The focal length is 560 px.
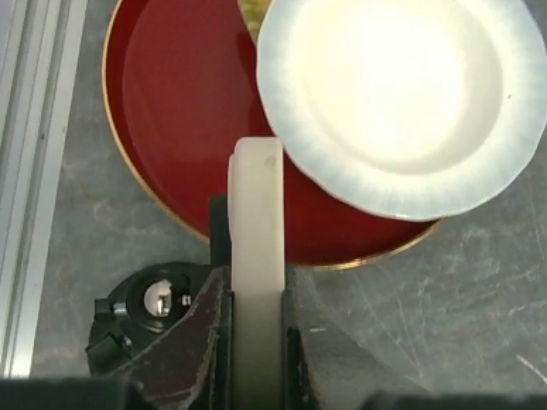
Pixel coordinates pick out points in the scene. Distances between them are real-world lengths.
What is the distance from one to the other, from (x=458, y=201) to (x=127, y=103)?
0.251 meters

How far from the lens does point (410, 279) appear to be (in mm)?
412

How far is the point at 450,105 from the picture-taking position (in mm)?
413

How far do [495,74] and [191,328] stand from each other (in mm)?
368

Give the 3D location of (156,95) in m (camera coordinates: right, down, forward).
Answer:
(-0.090, -0.084, 0.424)

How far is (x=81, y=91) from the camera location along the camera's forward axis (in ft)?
1.392

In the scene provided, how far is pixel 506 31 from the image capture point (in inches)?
15.77

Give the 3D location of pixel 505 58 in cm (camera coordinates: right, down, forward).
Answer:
(16.7, -10.6, 40.0)

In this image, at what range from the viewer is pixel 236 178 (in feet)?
0.442

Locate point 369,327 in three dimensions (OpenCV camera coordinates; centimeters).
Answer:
(6.9, 8.8, 40.0)

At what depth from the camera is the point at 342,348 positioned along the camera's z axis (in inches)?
3.63

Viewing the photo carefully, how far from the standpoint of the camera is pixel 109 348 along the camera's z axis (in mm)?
358

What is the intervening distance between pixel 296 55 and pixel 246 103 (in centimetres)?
6.6

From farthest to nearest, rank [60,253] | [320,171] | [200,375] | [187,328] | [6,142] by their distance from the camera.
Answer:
[6,142]
[60,253]
[320,171]
[187,328]
[200,375]

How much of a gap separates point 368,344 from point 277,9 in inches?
9.58

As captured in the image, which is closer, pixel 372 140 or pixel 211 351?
pixel 211 351

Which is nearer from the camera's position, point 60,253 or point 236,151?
point 236,151

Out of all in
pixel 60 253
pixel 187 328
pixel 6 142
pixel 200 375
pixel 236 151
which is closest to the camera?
pixel 200 375

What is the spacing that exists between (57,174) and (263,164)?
1.035ft

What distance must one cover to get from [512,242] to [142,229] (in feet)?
0.921

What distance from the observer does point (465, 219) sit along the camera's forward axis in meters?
0.427

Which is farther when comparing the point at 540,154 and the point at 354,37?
the point at 540,154

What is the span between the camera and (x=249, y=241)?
129 millimetres
